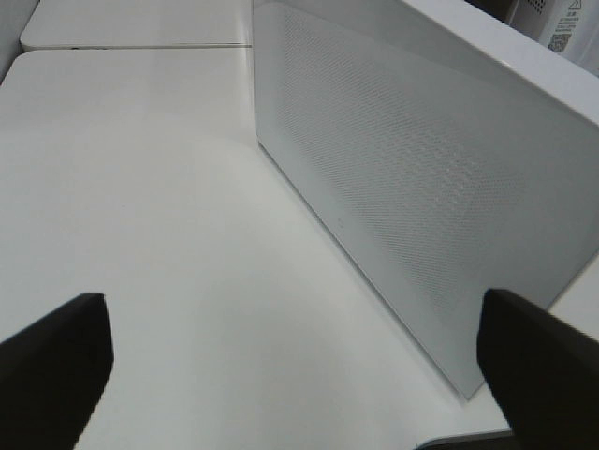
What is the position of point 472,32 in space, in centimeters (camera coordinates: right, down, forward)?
(9.1, -9.0, 24.3)

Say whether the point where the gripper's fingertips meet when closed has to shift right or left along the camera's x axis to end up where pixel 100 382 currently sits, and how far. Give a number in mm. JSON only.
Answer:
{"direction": "left", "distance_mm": 48}

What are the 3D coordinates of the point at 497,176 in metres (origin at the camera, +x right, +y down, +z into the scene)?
(0.108, -0.015, 0.251)

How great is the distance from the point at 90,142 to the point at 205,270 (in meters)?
0.234

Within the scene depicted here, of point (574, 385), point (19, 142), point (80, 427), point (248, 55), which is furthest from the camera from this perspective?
point (248, 55)

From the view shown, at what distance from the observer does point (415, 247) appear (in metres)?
0.339

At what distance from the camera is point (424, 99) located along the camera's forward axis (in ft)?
0.912

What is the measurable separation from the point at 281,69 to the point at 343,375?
0.270 metres

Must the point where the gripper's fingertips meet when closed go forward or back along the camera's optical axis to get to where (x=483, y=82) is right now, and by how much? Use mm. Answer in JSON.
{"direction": "forward", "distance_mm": 117}

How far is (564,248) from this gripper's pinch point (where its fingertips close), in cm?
17.2

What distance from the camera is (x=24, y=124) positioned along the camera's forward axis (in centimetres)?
56.0

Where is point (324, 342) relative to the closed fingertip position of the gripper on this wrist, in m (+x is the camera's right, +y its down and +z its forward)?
(0.022, 0.082, 0.262)

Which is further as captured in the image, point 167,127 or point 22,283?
point 167,127

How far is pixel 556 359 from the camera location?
0.298 ft

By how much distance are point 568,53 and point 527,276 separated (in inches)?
15.21

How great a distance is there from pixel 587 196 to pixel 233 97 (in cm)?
47.3

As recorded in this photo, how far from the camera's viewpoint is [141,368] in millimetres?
363

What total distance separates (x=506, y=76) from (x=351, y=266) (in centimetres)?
24.7

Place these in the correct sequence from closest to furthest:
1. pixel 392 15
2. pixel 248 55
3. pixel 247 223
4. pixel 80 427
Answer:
pixel 80 427 < pixel 392 15 < pixel 247 223 < pixel 248 55

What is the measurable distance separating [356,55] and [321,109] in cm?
7.2

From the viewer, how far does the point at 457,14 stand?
0.256 metres

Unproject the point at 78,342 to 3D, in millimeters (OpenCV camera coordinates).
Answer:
(-48, 30, 103)

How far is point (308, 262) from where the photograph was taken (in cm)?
43.6

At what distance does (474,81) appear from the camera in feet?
0.794

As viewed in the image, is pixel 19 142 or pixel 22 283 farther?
pixel 19 142

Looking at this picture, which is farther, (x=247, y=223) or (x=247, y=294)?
(x=247, y=223)

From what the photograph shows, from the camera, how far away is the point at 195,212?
1.556ft
